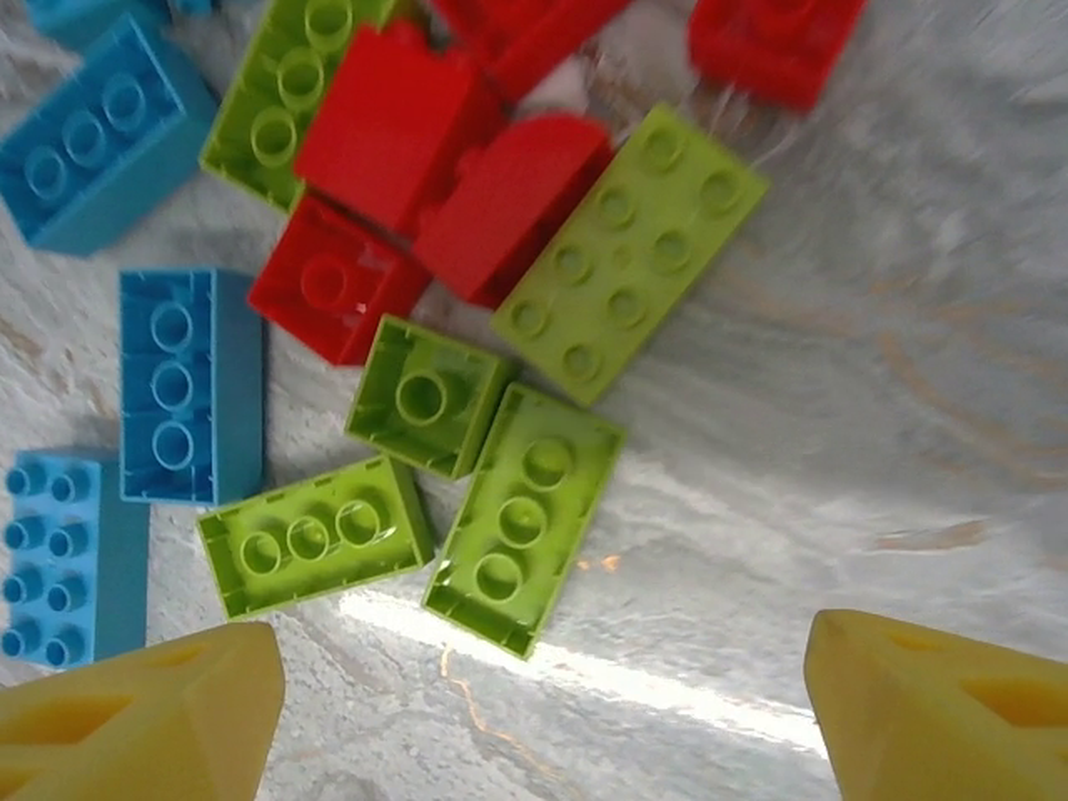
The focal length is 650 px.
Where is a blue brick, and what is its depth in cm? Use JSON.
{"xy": [191, 449], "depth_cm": 17.4}
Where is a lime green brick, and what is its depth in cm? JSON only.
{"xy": [342, 529], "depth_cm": 17.5}
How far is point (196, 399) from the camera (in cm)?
17.4
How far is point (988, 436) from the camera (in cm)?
14.9
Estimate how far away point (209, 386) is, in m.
0.177
